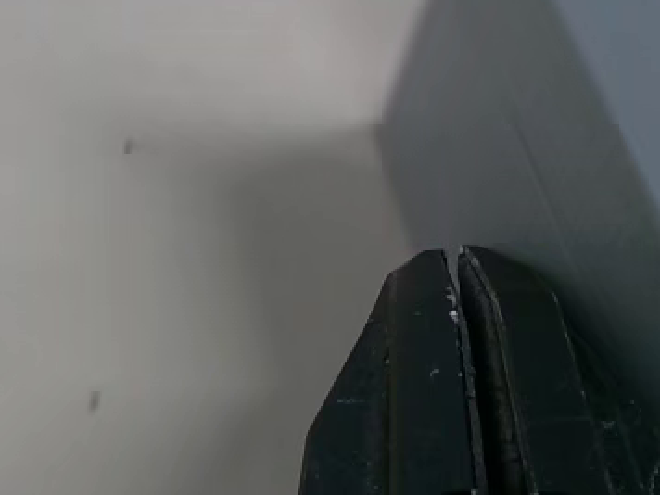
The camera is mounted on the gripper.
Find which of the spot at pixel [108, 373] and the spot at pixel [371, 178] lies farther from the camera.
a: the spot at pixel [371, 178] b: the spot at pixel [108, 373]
a
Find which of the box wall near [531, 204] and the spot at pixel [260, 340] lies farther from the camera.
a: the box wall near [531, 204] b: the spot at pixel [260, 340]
b
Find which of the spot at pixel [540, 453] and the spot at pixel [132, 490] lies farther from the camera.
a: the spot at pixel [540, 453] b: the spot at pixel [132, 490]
b
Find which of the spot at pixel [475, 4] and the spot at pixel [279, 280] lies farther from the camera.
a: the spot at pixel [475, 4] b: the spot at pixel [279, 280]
b
